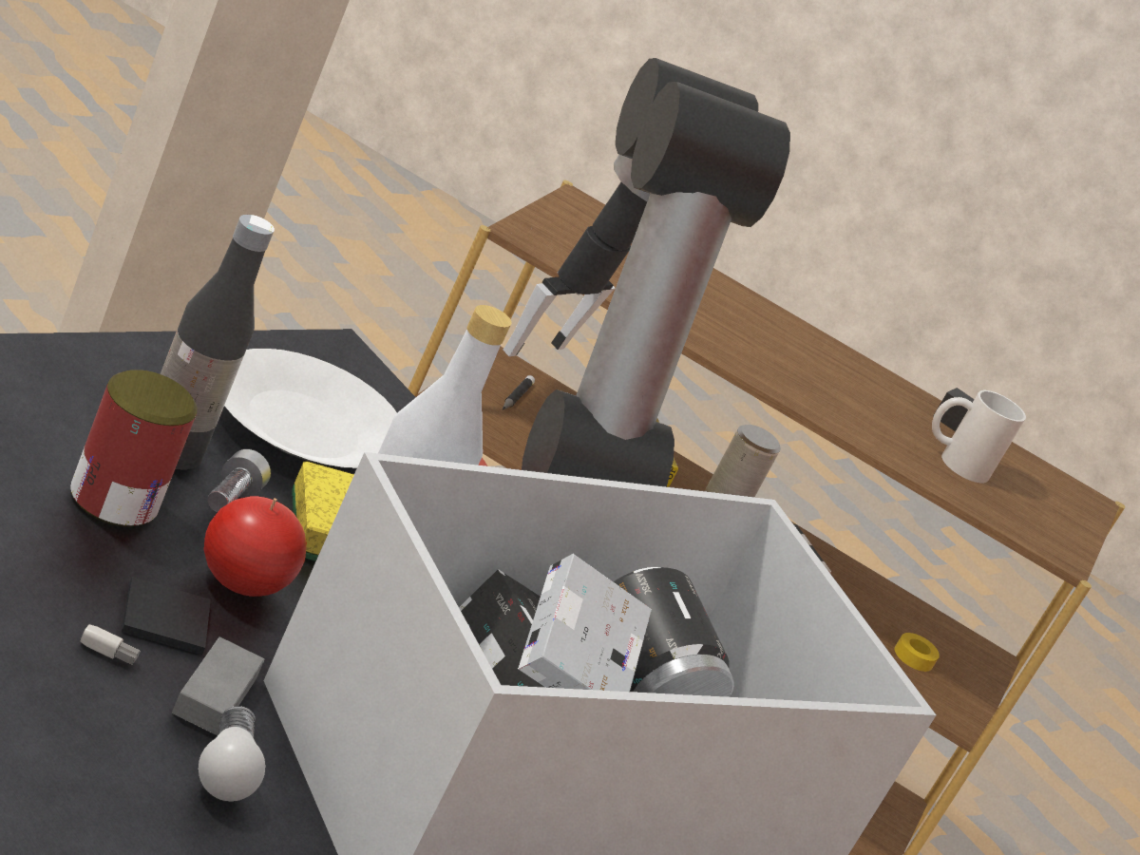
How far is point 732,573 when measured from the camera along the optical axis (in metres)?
1.783

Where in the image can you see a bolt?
[240,478]

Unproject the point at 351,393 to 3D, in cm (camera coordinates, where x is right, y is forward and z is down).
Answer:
(-20.9, 205.4, -3.2)

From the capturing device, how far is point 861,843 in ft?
9.761

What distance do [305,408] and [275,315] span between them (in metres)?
2.204

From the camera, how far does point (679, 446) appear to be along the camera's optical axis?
4.436 m

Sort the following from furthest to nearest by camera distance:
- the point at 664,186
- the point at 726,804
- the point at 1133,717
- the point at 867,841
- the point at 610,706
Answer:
the point at 1133,717 → the point at 867,841 → the point at 664,186 → the point at 726,804 → the point at 610,706

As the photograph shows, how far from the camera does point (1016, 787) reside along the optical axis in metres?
3.847

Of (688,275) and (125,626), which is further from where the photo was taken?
(688,275)

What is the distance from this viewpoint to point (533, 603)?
1.650 m

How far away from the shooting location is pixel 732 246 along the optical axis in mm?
4819

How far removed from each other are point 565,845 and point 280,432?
608 millimetres

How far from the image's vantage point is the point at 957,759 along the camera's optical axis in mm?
3088

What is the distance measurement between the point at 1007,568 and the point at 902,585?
0.377 metres

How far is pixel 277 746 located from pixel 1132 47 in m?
3.247

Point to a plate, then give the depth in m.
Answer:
[309,407], 2.023 m

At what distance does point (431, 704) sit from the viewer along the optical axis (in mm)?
1435

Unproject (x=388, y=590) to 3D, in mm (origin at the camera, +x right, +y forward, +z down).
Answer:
(-127, 1503, 114)

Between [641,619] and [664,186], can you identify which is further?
[664,186]
